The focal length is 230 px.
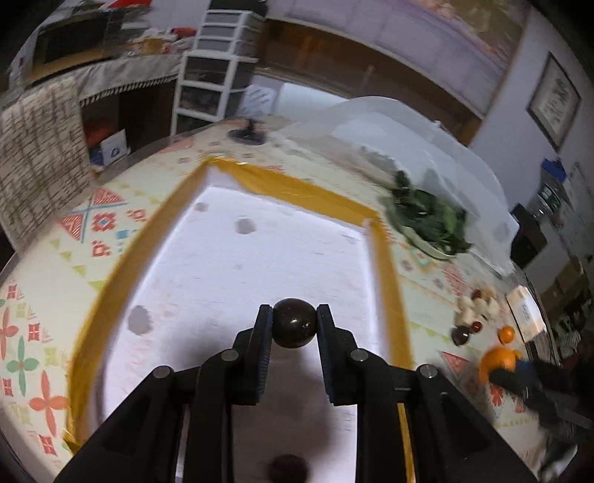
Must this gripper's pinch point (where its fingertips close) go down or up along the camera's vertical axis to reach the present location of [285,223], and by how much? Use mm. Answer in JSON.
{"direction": "up", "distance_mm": 68}

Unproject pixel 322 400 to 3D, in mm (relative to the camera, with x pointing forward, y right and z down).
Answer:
(146, 21, 112)

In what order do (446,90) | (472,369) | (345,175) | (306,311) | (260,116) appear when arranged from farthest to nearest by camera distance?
1. (446,90)
2. (345,175)
3. (260,116)
4. (472,369)
5. (306,311)

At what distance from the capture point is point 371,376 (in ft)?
0.220

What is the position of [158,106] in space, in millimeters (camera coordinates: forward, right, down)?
(1018, -853, -908)

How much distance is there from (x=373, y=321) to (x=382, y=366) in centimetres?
14.8

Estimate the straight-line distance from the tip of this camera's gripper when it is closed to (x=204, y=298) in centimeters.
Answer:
8.3

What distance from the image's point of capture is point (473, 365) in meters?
0.213

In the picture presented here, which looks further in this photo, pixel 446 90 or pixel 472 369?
pixel 446 90

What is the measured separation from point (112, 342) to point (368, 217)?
0.304 meters

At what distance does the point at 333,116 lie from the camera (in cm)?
41.0

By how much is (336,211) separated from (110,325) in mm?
270

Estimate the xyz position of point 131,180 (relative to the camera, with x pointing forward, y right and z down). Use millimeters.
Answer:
(232, -214, -93)

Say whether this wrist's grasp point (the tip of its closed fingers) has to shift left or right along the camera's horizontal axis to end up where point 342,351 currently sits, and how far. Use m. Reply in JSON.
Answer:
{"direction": "right", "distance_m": 0.019}

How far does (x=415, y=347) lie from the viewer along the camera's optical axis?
208 millimetres

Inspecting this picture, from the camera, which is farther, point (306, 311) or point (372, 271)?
point (372, 271)

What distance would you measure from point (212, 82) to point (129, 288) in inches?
52.88

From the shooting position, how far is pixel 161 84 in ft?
2.921

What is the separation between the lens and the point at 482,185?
422 mm

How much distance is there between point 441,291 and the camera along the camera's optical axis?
0.290 metres

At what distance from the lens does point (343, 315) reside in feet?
0.675

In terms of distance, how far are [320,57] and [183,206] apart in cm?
149.1

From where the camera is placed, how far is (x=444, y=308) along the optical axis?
26.8 centimetres

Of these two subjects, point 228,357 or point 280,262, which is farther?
point 280,262

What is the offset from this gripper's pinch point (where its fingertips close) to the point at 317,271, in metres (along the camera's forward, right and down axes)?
(0.102, 0.024, -0.015)

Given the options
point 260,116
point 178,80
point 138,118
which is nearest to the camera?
point 260,116

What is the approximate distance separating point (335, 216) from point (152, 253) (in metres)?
0.218
